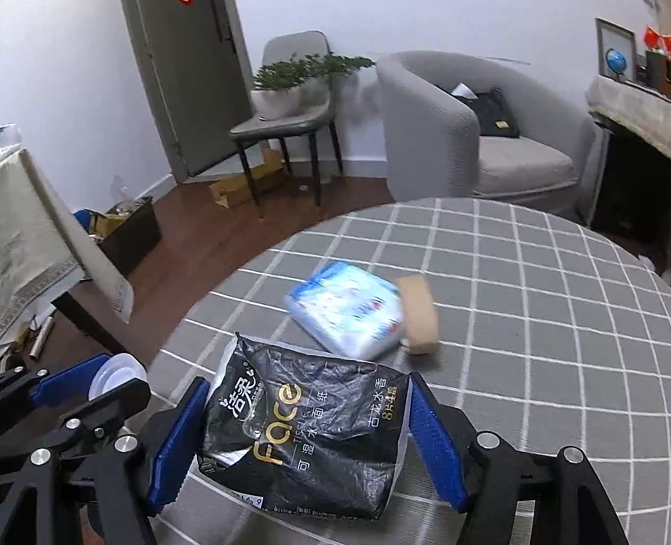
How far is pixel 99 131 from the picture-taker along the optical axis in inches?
56.37

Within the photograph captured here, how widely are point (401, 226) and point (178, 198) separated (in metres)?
2.016

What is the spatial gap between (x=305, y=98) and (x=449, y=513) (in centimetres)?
151.4

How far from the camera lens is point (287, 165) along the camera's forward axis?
1.695 meters

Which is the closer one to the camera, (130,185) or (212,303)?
(212,303)

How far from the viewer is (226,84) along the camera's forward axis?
7.168 ft

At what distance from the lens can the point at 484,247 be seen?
258 mm

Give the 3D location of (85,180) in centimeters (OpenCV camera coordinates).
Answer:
(-144.6, -57.8, 140.7)

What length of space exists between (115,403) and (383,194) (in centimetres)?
147.6

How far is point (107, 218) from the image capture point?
1.184 metres

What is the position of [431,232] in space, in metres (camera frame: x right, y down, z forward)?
(0.087, -0.037, 0.283)

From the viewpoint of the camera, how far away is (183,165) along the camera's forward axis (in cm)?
214.0

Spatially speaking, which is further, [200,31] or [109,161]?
[200,31]

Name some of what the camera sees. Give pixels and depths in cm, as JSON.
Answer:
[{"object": "checked tablecloth", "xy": [542, 332], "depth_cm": 18.2}, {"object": "black tissue packet", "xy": [307, 437], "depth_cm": 9.3}, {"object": "tan tape roll", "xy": [420, 314], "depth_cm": 16.6}, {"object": "blue-white wet-wipe pack", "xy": [346, 308], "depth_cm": 19.1}]

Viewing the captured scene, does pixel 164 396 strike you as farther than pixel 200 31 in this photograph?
No

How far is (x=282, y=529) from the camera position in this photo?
0.112 meters

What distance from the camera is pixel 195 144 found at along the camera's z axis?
216.3 centimetres

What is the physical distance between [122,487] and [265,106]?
1.414 meters
